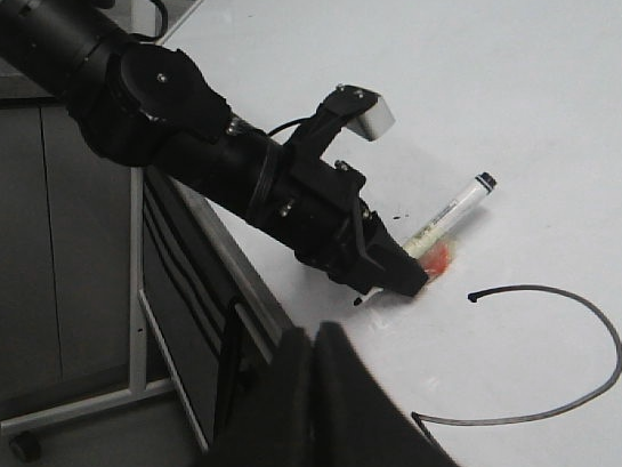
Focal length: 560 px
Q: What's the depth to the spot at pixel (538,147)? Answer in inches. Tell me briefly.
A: The spot at pixel (538,147) appears at a camera distance of 17 in.
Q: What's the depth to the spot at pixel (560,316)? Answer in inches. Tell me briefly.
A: The spot at pixel (560,316) appears at a camera distance of 14 in.
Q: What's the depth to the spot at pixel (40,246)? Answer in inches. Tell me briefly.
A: The spot at pixel (40,246) appears at a camera distance of 41 in.
